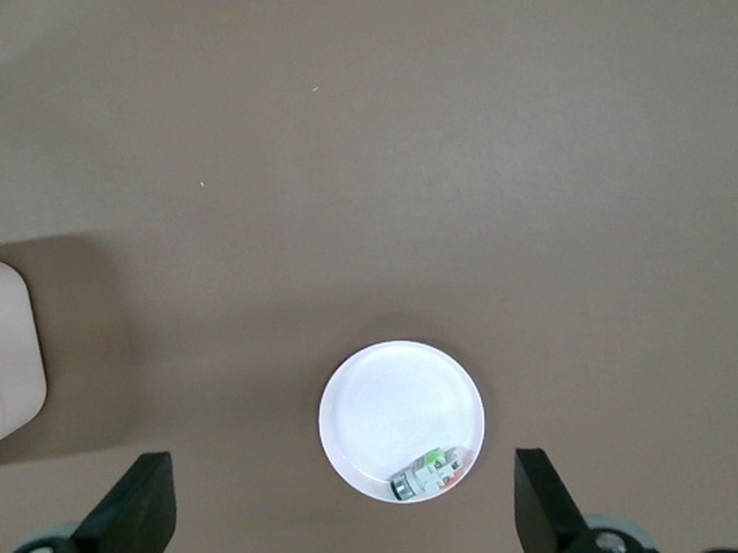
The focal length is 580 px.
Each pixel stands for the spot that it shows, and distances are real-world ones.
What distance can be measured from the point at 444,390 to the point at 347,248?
192 mm

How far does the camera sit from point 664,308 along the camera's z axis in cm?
62.6

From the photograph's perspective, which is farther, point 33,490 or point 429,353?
point 33,490

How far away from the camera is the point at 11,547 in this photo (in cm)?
72.1

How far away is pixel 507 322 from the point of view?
643 mm

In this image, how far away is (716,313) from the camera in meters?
0.622

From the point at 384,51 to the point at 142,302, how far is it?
0.397 metres

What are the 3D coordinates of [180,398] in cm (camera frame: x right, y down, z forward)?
(-22.0, 14.1, 68.4)

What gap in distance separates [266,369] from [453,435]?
224 mm

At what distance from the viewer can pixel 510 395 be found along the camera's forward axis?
2.133 feet

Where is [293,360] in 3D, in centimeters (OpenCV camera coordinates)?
(-8.6, 9.6, 66.8)

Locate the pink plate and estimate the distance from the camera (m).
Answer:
(395, 405), 0.656 m

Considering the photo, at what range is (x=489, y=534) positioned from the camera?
66.8 cm

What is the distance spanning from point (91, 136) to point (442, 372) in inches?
19.01

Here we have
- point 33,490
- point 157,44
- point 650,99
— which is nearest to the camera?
point 650,99

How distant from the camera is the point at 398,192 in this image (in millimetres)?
639

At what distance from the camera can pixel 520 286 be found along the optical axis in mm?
638
